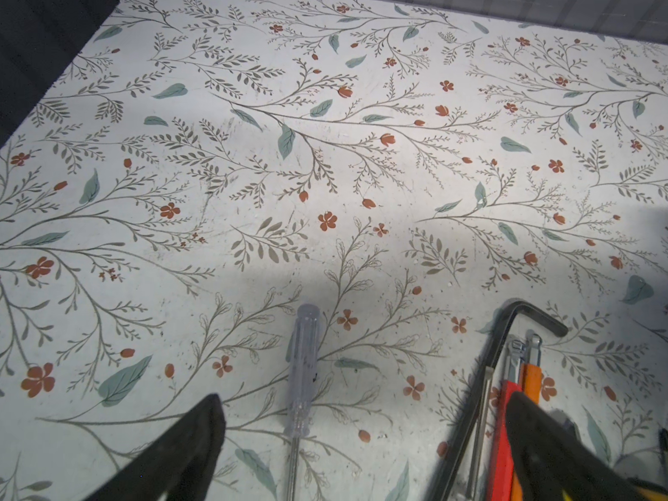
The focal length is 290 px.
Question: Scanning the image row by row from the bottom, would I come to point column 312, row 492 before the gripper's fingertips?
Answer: yes

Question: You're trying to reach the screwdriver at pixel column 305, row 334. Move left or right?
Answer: left

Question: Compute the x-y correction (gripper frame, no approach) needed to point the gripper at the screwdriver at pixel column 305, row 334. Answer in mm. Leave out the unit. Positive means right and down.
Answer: [-36, 44]

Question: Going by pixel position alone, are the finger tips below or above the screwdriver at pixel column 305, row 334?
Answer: below

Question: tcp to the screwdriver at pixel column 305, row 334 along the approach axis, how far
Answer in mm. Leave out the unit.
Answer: 83

